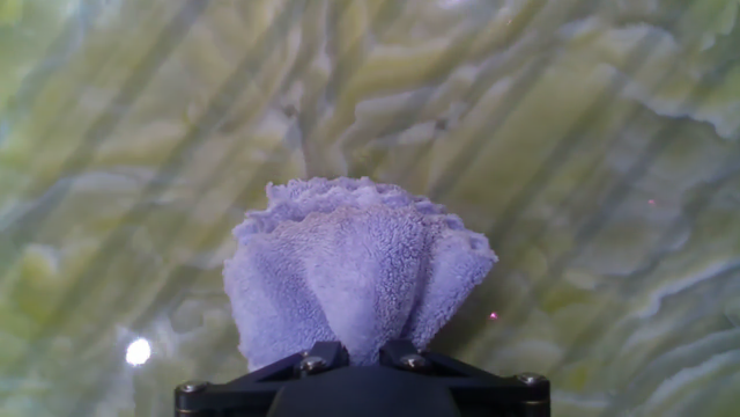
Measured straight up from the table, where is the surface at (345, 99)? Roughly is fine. 0.00 metres
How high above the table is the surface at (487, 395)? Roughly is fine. 0.17 metres
